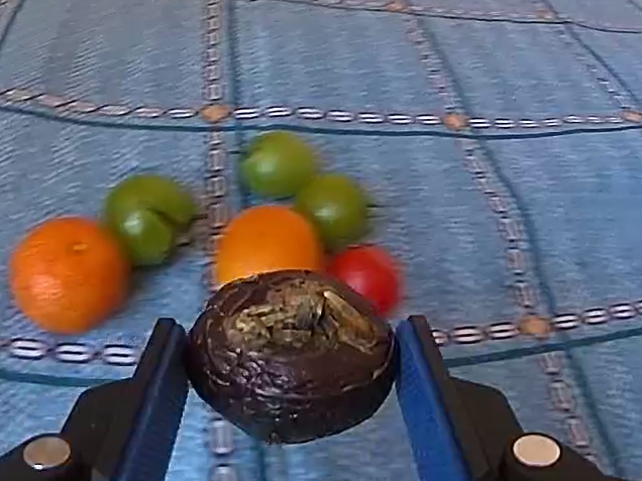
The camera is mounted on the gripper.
**If the dark wrinkled fruit @ (289, 353) gets picked up only if it is not closer to the camera than the red tomato @ (373, 266), does the dark wrinkled fruit @ (289, 353) get picked up?**
no

**If the camera were focused on the red tomato @ (373, 266), would switching to the dark wrinkled fruit @ (289, 353) mean focusing nearer?**
yes

